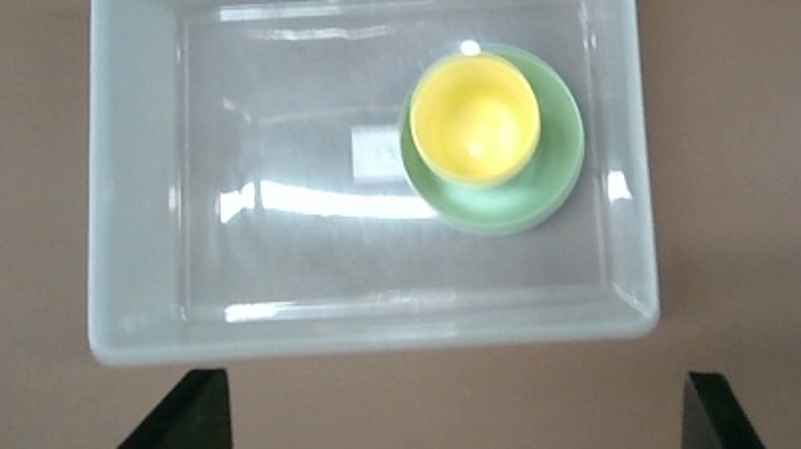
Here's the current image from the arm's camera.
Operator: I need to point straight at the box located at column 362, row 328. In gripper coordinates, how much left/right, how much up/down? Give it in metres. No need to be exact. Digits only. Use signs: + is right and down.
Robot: -0.08, 0.09
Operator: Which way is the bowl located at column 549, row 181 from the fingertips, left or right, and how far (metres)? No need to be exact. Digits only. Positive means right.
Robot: 0.04
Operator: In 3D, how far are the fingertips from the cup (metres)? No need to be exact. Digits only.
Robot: 0.29
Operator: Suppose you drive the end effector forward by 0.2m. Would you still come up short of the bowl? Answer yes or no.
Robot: yes
